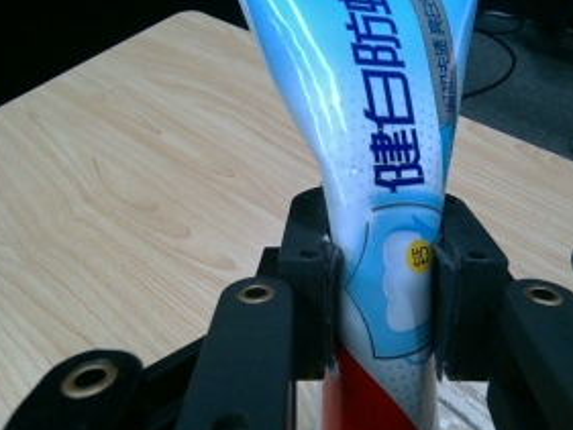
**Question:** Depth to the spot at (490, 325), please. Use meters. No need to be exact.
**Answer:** The spot at (490, 325) sits 0.07 m from the camera.

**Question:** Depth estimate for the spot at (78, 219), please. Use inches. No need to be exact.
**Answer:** The spot at (78, 219) has a depth from the camera of 15 in.

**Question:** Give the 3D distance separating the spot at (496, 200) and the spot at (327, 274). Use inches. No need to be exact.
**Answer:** The straight-line distance between the spot at (496, 200) and the spot at (327, 274) is 11 in.

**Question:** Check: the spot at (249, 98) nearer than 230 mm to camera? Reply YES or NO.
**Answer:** NO

